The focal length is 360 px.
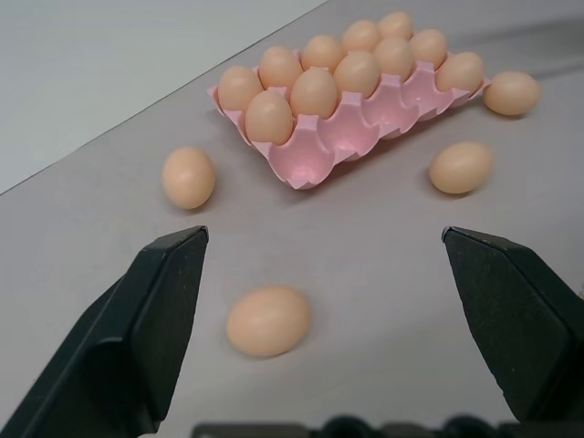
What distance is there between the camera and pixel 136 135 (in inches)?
12.48

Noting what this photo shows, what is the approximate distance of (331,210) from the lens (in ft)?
0.893

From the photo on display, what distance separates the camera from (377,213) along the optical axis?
27.1cm

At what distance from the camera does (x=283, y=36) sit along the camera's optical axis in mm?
414

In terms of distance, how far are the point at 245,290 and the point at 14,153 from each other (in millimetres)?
239

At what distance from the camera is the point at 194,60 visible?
38.1 centimetres

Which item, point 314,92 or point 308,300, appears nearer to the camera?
point 308,300

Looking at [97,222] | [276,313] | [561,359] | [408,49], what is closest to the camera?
[561,359]

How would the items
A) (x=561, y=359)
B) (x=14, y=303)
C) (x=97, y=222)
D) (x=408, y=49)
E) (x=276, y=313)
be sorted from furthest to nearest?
(x=408, y=49)
(x=97, y=222)
(x=14, y=303)
(x=276, y=313)
(x=561, y=359)

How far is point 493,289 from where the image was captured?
3.17 inches

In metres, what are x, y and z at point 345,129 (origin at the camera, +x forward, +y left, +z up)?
(0.297, -0.044, 0.076)

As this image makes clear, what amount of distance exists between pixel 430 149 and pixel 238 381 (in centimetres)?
24.0

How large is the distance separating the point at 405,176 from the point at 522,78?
14.9cm

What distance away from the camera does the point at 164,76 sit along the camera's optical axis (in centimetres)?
36.6

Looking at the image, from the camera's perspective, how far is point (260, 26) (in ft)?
1.387

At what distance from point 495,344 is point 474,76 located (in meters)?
0.304

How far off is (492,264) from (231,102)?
10.16 inches

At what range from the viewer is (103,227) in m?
0.261

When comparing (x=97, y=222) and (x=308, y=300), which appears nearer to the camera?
(x=308, y=300)

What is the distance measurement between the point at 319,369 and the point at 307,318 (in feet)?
0.100

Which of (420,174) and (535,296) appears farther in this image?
(420,174)

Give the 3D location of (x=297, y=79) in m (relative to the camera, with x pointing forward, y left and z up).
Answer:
(0.292, -0.004, 0.115)

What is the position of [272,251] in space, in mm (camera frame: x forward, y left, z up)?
(251, 14, -21)
